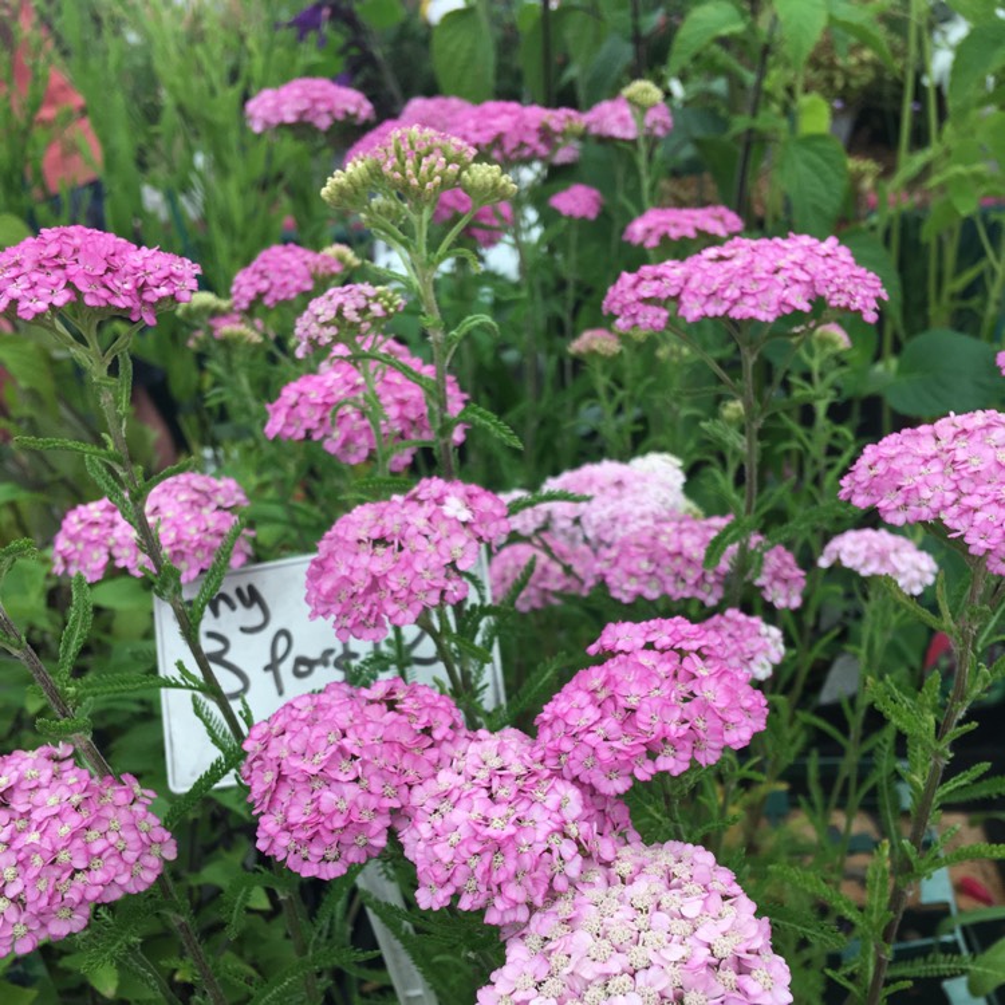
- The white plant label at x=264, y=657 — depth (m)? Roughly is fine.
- 0.50 metres
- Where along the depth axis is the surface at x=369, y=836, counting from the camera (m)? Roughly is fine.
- 0.40 metres
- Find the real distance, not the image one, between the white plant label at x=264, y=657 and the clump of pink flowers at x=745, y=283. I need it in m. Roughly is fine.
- 0.19 metres
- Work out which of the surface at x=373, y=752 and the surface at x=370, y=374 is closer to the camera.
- the surface at x=373, y=752
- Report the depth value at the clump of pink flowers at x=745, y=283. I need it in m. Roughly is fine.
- 0.46 metres
